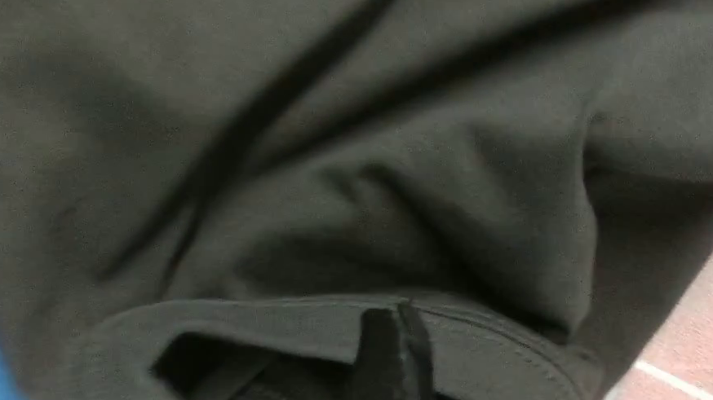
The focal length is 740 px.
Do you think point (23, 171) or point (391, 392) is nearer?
point (391, 392)

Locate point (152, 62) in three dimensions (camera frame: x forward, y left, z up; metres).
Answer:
(0.208, 0.059, 0.040)

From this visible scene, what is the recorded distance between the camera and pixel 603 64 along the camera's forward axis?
0.219 m

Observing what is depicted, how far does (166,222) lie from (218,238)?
1.7 centimetres

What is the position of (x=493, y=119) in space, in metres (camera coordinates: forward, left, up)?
(0.211, -0.039, 0.023)

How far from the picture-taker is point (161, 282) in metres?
0.209

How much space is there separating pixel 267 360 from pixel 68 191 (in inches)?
2.91

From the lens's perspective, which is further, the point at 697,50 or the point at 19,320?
the point at 697,50

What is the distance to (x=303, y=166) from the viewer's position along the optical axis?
212 mm

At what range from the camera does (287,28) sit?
0.699ft

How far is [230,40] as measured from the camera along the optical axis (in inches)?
8.33

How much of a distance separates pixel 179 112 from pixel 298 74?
3.6 cm

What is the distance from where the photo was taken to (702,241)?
0.226 m

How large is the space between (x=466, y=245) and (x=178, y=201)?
83mm

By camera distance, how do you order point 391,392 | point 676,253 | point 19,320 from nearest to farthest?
point 391,392 → point 19,320 → point 676,253

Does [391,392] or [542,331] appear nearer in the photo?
[391,392]

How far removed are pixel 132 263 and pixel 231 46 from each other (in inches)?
2.72

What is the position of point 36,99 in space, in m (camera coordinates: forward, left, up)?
(0.206, 0.092, 0.029)

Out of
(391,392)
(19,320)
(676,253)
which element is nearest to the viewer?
(391,392)

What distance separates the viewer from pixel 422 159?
0.209 metres

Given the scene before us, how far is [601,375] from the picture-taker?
21.6 centimetres

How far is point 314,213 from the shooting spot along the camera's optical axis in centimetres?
20.7

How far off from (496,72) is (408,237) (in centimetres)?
5.6
